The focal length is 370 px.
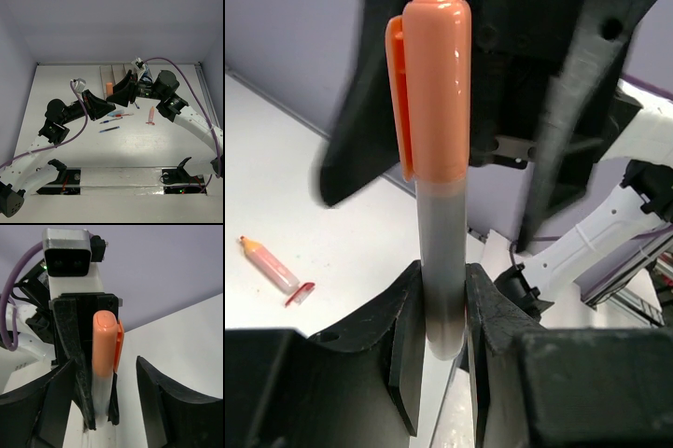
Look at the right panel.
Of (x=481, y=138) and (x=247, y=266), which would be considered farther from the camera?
(x=247, y=266)

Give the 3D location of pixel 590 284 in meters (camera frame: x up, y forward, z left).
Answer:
(-0.145, 0.864, -0.341)

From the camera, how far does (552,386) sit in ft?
0.10

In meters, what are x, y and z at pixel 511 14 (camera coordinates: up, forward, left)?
(0.082, 0.142, -0.025)

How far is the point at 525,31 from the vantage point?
0.467 ft

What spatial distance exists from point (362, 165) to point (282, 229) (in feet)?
1.60

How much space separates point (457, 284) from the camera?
0.12m

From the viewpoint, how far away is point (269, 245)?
0.53 metres

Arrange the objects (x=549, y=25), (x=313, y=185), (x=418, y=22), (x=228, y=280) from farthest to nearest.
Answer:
(x=313, y=185) → (x=228, y=280) → (x=549, y=25) → (x=418, y=22)

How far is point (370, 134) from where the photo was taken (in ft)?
0.42

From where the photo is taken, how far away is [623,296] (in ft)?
3.25

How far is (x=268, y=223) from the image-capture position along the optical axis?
0.55m

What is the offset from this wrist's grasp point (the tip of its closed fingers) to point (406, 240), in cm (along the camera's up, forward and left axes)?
(-1.2, 54.1, 7.8)

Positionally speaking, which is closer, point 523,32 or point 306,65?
point 523,32

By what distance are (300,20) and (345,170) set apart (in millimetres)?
776

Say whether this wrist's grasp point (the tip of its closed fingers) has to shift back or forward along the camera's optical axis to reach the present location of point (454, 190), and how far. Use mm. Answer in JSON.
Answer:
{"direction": "back", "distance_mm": 53}

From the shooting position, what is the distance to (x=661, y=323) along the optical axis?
3.271 ft

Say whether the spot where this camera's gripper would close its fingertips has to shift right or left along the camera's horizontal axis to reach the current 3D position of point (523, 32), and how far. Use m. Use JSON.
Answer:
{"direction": "right", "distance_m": 0.030}

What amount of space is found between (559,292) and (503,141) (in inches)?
16.21

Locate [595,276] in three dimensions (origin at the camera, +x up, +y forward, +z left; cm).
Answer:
(-12.5, 85.0, -34.8)

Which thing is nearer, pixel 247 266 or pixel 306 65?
pixel 247 266

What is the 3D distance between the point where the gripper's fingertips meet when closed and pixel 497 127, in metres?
0.07

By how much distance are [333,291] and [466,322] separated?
1.581 ft

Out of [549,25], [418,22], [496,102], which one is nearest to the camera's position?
[418,22]

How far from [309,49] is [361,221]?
38.9 cm

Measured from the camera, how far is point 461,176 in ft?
0.31

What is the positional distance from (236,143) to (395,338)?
2.246 ft
